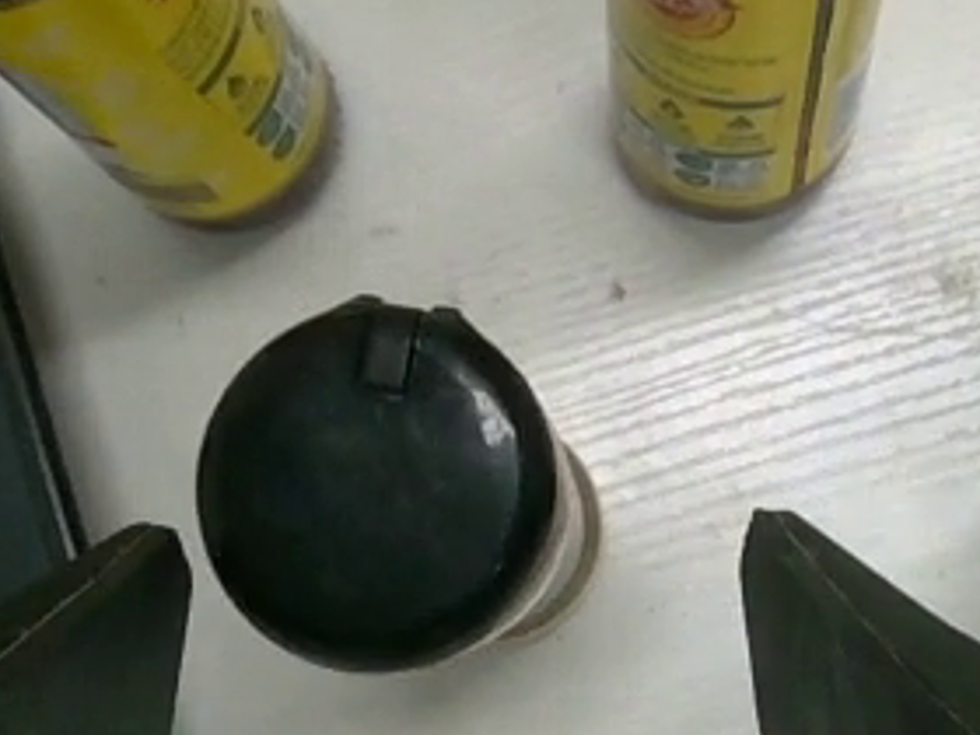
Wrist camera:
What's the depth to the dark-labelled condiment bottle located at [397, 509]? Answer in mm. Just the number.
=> 152
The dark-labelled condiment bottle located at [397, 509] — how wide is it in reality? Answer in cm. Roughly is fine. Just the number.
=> 4
